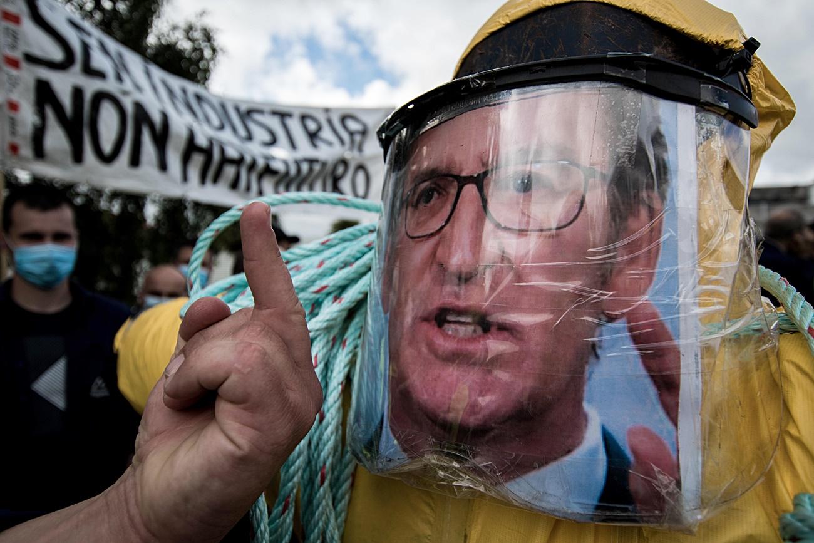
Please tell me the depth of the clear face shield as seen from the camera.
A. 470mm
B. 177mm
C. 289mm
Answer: C.
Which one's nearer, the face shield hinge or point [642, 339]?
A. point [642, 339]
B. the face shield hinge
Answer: A.
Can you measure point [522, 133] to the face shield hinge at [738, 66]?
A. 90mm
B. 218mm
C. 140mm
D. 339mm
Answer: C.
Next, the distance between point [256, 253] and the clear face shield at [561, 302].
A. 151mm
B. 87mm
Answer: A.
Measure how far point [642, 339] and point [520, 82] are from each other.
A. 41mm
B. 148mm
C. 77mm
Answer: B.
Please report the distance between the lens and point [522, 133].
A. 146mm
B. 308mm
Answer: B.
